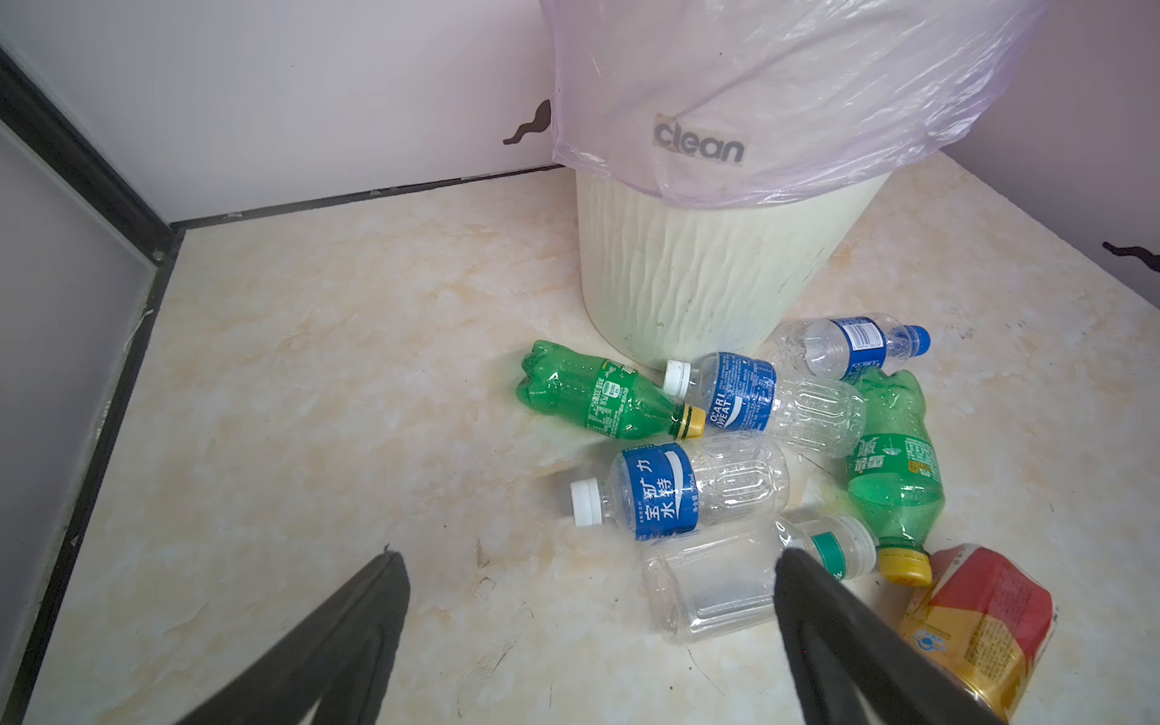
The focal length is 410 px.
With y measured upward from the image's bottom edge, is the y of the yellow cap @ (904, 565) greater than the y of the green bottle @ (594, 391)? no
If the image is rotated 180 degrees, which side of the green bottle @ (594, 391) does the yellow cap @ (904, 565) end up on: right or left? left
If the image is given a quarter turn clockwise, would the green bottle @ (594, 391) end up below or above the yellow cap @ (904, 565)? above
